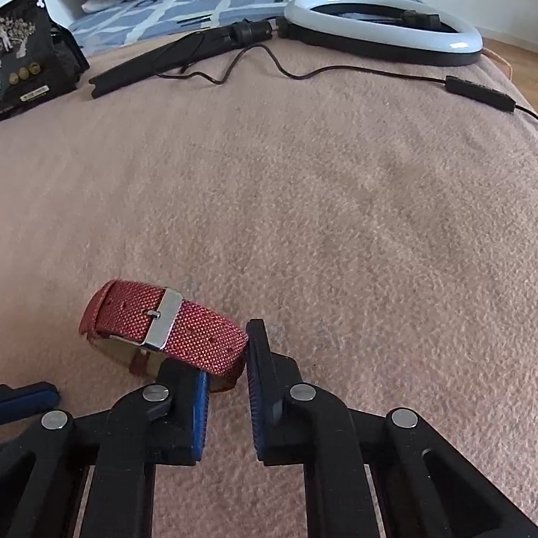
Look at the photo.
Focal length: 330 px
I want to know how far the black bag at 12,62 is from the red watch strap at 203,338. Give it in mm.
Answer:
434 mm.
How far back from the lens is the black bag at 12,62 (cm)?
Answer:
31.1 cm.
